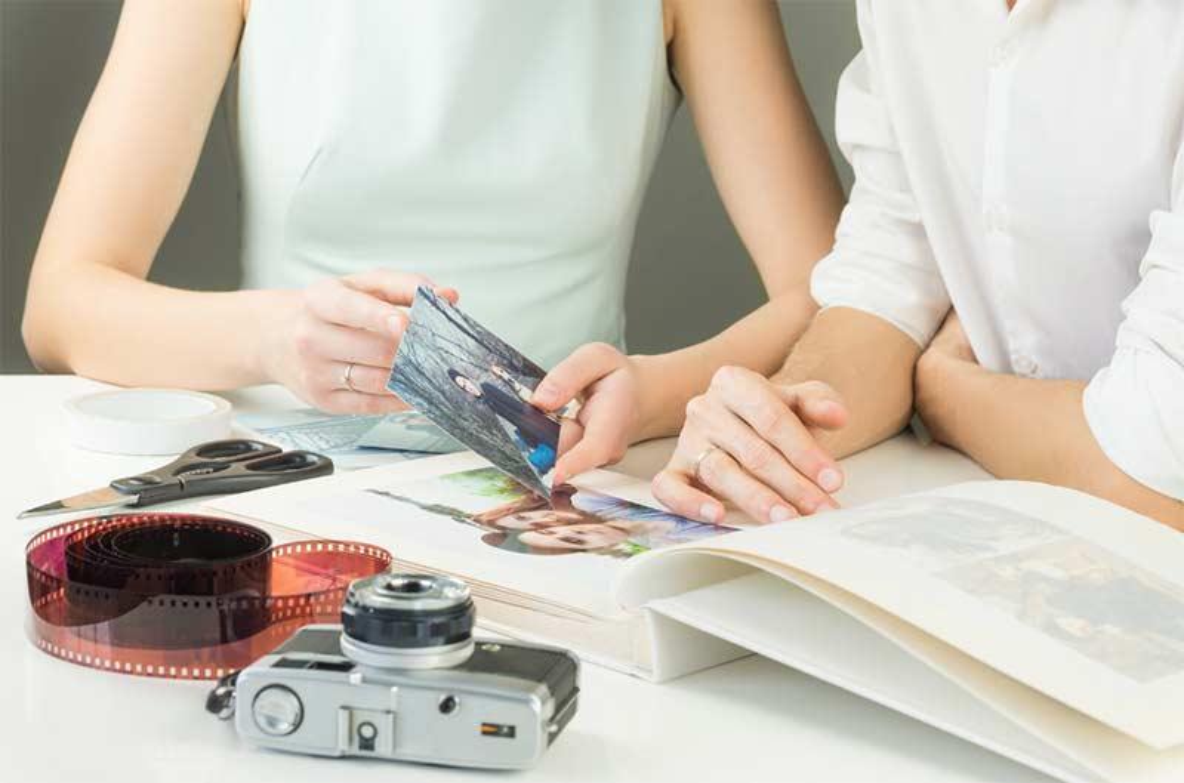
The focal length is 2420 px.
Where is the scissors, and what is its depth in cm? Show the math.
Position in the image: (199, 477)
Edges: (21, 512), (329, 459)
Size in pixels = sqrt((329 - 21)^2 + (512 - 459)^2) = 313 px
Real size: about 13.2 cm
Depth = focal length * real size / size in pixels = 2420 * 13.2 / 313 = 102.1 cm
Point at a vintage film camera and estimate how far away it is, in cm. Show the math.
Position in the image: (406, 683)
Edges: (222, 683), (577, 686)
Size in pixels = sqrt((577 - 222)^2 + (686 - 683)^2) = 355 px
Real size: about 11.2 cm
Depth = focal length * real size / size in pixels = 2420 * 11.2 / 355 = 76.3 cm
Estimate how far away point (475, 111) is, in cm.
137.5
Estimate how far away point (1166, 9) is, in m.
1.14
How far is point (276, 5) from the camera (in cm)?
136.8
